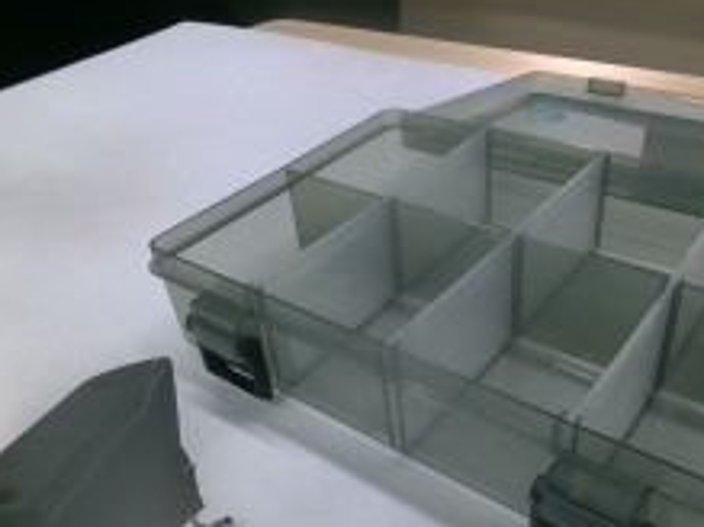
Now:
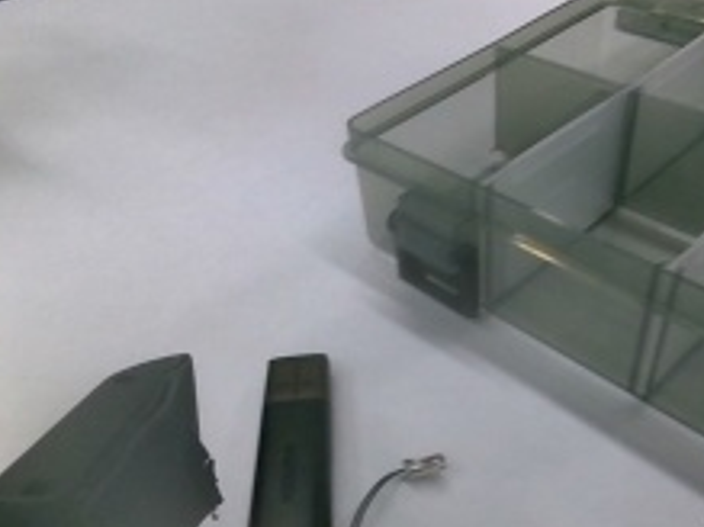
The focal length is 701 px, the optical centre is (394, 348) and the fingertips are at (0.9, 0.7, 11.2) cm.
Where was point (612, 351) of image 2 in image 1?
[373, 416]
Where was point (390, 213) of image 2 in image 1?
[187, 317]
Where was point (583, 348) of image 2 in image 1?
[357, 416]
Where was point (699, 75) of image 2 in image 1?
[456, 184]
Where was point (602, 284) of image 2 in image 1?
[347, 360]
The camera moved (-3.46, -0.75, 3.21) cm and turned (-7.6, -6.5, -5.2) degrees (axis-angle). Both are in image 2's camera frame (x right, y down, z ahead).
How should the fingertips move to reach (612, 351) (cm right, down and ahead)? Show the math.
Same point in image 1: (373, 416)
Lens distortion: small
Without the rotation = (373, 416) rotated by (7.6, 6.5, 5.2) degrees = (451, 324)
Shift in x = 451 - 612 = -161 px
Pixels from centre = 451 - 394 = 57 px
Depth = (focal length * move right - pixels from centre * move ahead) / shift = (701 * (-3.46) - 57 * 3.21) / (-161) = (-2425.46 - 182.97) / (-161) = -2608.43 / (-161) = 16.2 cm
Right of the camera = (x - centre x) * depth / focal length = (612 - 394) * 16.2 / 701 = 5.0 cm
Down from the camera = (y - centre y) * depth / focal length = (351 - 348) * 16.2 / 701 = 0.1 cm
Offset = (right, down, depth) - fingertips = (5.0, 0.1, 16.2) - (0.9, 0.7, 11.2) = (4.1, -0.6, 5.0) cm
Between the fingers? no
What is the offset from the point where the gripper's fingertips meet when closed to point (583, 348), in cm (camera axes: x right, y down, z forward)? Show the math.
Same point in image 1: (357, 416)
Lens distortion: small
Without the rotation = (357, 416) rotated by (7.6, 6.5, 5.2) degrees = (435, 323)
Shift in x = 435 - 583 = -148 px
Pixels from centre = 435 - 394 = 41 px
Depth = (focal length * move right - pixels from centre * move ahead) / shift = (701 * (-3.46) - 41 * 3.21) / (-148) = (-2425.46 - 131.61) / (-148) = -2557.07 / (-148) = 17.3 cm
Right of the camera = (x - centre x) * depth / focal length = (583 - 394) * 17.3 / 701 = 4.7 cm
Down from the camera = (y - centre y) * depth / focal length = (348 - 348) * 17.3 / 701 = 0.0 cm
Offset = (right, down, depth) - fingertips = (4.7, 0.0, 17.3) - (0.9, 0.7, 11.2) = (3.8, -0.7, 6.1) cm
Between the fingers? no
